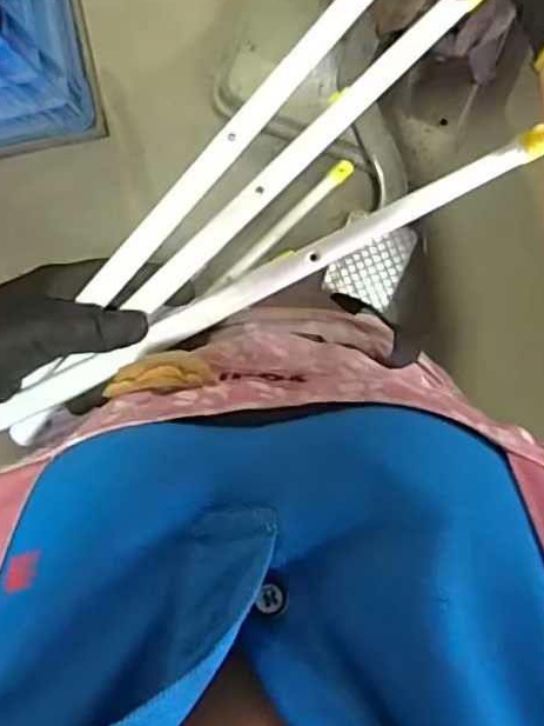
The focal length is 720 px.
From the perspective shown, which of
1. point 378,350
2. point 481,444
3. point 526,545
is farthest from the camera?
point 378,350

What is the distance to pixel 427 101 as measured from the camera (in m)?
1.326

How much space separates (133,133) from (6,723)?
1419 millimetres

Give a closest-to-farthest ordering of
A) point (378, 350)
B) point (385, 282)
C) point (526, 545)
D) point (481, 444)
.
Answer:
point (526, 545), point (481, 444), point (378, 350), point (385, 282)

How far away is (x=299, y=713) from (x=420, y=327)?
1.351 m

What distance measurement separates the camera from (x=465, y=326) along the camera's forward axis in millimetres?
1451

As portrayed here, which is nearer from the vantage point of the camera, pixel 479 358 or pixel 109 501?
pixel 109 501

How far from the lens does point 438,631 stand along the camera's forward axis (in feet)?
0.681

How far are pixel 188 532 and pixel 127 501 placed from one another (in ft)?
0.084

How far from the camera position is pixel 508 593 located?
21.8cm

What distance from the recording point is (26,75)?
3.334 ft

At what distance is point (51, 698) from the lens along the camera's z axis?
208 mm

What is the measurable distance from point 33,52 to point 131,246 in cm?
72.9

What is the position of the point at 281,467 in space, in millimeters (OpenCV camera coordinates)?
(3, 34, 245)

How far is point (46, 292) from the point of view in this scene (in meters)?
0.410

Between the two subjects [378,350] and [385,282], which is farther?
[385,282]

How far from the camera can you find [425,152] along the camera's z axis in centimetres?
134.4

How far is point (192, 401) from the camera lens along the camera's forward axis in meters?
0.293

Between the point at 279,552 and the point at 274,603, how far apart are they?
0.017m

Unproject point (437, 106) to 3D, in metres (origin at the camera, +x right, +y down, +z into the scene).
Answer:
(0.313, -0.485, 1.331)

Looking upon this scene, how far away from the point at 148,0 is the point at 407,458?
4.749ft

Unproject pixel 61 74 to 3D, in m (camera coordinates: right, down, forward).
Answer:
(-0.339, -0.465, 1.121)

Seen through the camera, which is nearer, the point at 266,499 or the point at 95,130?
the point at 266,499
